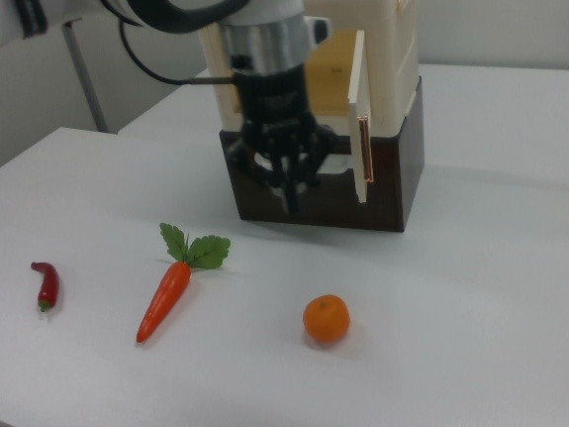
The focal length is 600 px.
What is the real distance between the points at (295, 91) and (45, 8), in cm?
24.7
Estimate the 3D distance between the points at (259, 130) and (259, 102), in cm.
4.4
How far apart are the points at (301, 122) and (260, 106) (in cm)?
5.9
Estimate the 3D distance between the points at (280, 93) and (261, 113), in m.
0.029
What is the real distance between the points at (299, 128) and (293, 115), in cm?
3.6
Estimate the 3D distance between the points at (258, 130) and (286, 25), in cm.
12.2
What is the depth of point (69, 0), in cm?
57.0
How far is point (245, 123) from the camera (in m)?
0.642
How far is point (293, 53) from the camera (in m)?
0.591
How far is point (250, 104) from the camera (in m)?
0.617
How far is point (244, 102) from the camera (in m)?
0.621
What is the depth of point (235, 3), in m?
0.534
